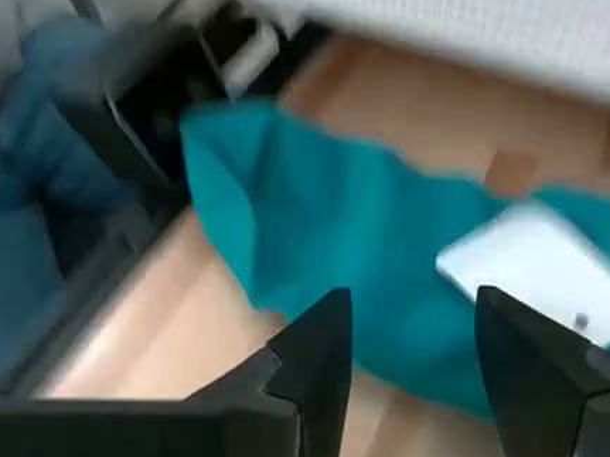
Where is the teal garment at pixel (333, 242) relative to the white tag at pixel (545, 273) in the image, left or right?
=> left
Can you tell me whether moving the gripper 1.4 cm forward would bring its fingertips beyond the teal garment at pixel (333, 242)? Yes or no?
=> No.
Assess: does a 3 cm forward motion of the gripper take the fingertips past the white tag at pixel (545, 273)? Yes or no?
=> Yes.
